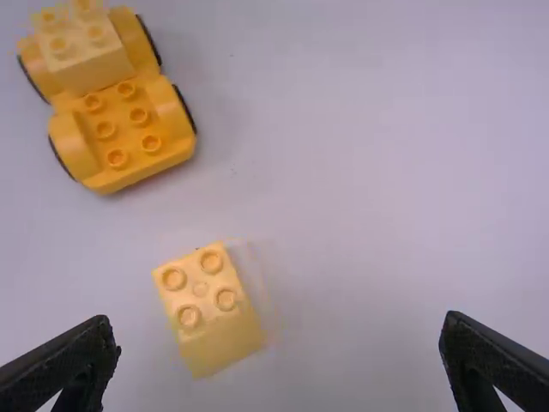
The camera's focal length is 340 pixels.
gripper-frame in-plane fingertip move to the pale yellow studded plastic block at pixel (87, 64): left 8.3 centimeters, up 6.6 centimeters
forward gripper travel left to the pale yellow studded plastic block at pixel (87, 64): 8.7 centimeters
